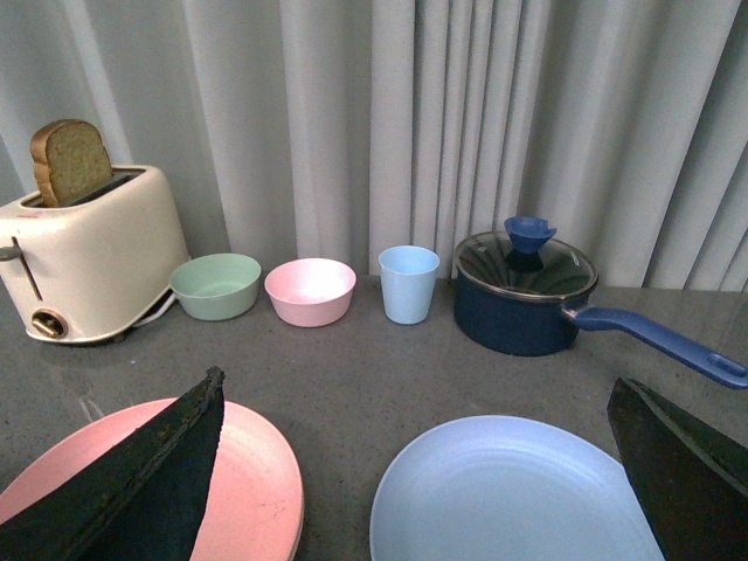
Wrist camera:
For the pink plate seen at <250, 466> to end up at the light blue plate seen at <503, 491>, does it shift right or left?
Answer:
right
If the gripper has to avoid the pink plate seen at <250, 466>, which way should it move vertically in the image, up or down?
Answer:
up
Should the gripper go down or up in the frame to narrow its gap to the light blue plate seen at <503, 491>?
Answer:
down
